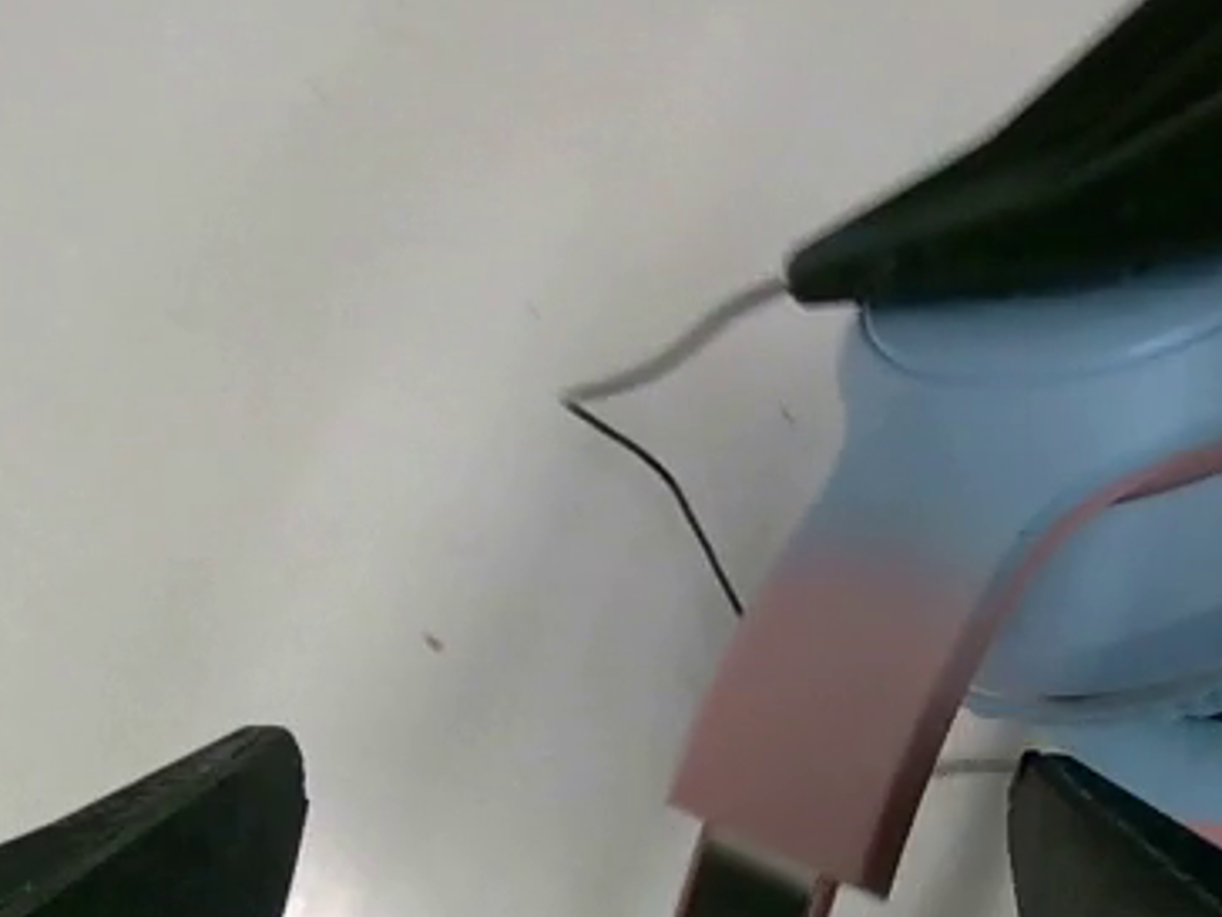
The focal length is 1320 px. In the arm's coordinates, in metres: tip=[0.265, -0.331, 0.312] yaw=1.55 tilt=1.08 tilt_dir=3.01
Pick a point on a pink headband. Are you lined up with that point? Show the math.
Pink headband: at (854, 660)
Where the gripper would land if lowered vertically: (648, 771)
Error right in the picture ≈ 0.018 m
Error up in the picture ≈ 0.010 m
Picture right, in the arm's axes = (cos(yaw), sin(yaw)) = (cos(1.55), sin(1.55)) = (0.021, 1.000)
Picture up, in the arm's axes = (-sin(yaw), cos(yaw)) = (-1.000, 0.021)
Move = error right × picture right + error up × picture up = 0.018 × (0.021, 1.000) + 0.010 × (-1.000, 0.021) = (-0.010, 0.018) m
Goal = tip + move = (0.265, -0.331) + (-0.010, 0.018) = (0.255, -0.313) m
Length of the move = √((-0.010)² + 0.018²) = 0.021 m
Lined up (within 0.02 m)? 0.021 ≥ 0.02, so no
